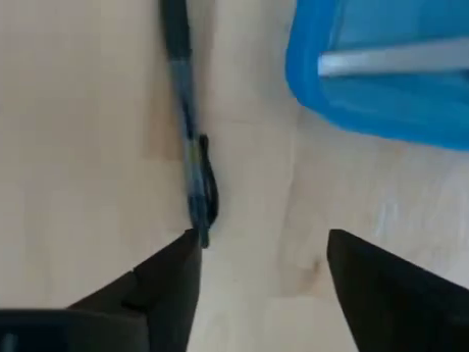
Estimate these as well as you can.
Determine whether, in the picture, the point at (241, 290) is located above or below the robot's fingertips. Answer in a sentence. In the picture, the point at (241, 290) is below the robot's fingertips.
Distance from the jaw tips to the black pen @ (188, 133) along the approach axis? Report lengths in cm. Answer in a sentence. Along the tool axis, the black pen @ (188, 133) sits beyond the tool tip by 5.0 cm.
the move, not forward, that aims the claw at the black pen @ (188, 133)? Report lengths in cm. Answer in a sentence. The horizontal and vertical correction to target the black pen @ (188, 133) is 3.1 cm to the left and 2.5 cm up.
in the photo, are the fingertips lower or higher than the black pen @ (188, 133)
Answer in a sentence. The fingertips are lower in the photo.
